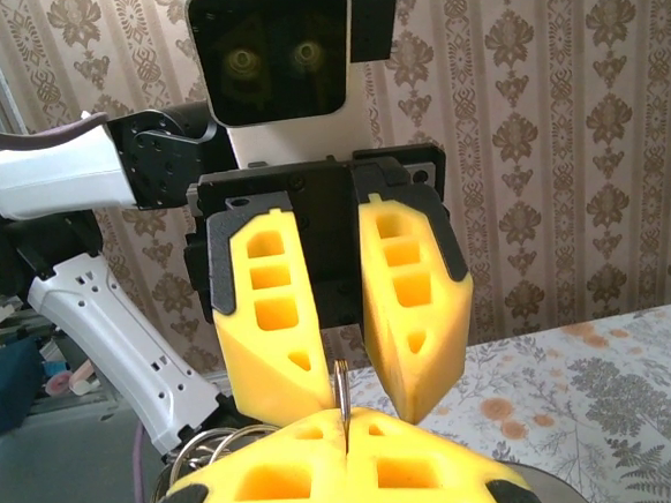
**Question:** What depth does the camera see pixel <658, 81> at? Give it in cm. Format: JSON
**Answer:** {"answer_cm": 64.7}

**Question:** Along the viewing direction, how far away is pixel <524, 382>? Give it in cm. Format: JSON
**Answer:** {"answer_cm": 59.2}

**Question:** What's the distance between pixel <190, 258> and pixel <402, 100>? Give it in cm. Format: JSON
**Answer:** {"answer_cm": 54.3}

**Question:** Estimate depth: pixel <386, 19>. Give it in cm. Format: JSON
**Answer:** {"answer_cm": 12.9}

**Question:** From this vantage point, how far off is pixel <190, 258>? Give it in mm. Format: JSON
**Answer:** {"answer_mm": 166}

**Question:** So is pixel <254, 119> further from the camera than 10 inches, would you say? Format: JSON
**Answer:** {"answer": false}

